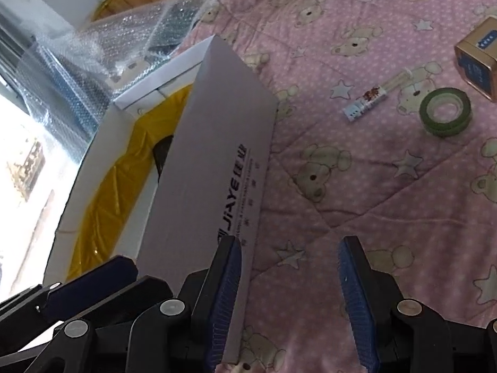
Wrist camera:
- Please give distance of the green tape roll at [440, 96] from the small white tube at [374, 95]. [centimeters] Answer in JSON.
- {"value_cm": 6.8}
